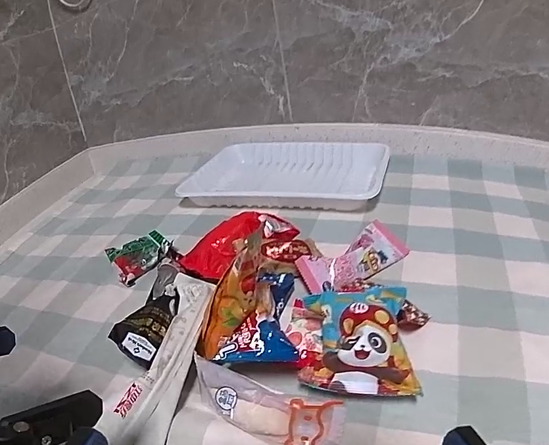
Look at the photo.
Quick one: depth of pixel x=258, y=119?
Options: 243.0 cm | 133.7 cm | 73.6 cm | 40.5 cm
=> 73.6 cm
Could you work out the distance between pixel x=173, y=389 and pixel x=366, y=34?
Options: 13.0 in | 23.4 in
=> 23.4 in
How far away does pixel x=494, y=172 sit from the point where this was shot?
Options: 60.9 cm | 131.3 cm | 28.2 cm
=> 60.9 cm
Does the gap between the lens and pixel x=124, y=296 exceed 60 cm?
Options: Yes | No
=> No
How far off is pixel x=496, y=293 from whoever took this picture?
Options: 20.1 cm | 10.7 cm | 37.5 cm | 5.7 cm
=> 37.5 cm
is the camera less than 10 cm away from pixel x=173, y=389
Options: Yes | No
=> No
